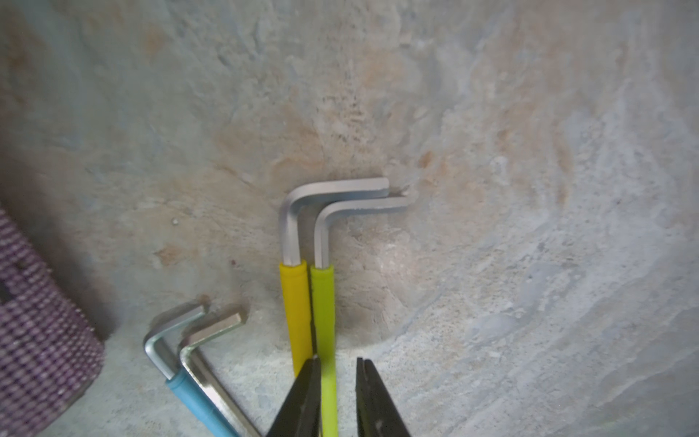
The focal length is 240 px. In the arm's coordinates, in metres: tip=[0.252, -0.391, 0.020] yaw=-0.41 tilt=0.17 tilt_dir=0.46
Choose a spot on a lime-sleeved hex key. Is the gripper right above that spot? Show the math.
Lime-sleeved hex key: pixel (324, 302)
Spot straight below the gripper: (340, 347)
Offset right in the image ≈ -0.006 m
Offset up in the image ≈ 0.027 m
Image right, in the arm's axes = (cos(yaw), sin(yaw)) = (cos(-0.41), sin(-0.41)) = (0.917, -0.399)
Image up, in the arm's axes = (-sin(yaw), cos(yaw)) = (0.399, 0.917)
Move = offset right · image right + offset up · image up = -0.006 · (0.917, -0.399) + 0.027 · (0.399, 0.917) = (0.005, 0.027) m
Target = tip + move = (0.252, -0.391) + (0.005, 0.027) = (0.257, -0.364) m
Length of the move = √(0.005² + 0.027²) = 0.027 m
Lined up (within 0.02 m)? 0.027 ≥ 0.02, so no
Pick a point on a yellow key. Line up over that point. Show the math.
Yellow key: pixel (297, 302)
Spot straight below the gripper: (340, 347)
Offset right in the image ≈ -0.016 m
Offset up in the image ≈ 0.028 m
Image right, in the arm's axes = (cos(yaw), sin(yaw)) = (cos(-0.41), sin(-0.41)) = (0.917, -0.399)
Image up, in the arm's axes = (-sin(yaw), cos(yaw)) = (0.399, 0.917)
Move = offset right · image right + offset up · image up = -0.016 · (0.917, -0.399) + 0.028 · (0.399, 0.917) = (-0.003, 0.032) m
Target = tip + move = (0.252, -0.391) + (-0.003, 0.032) = (0.249, -0.359) m
Length of the move = √((-0.003)² + 0.032²) = 0.032 m
Lined up already (within 0.02 m)? 0.032 ≥ 0.02, so no
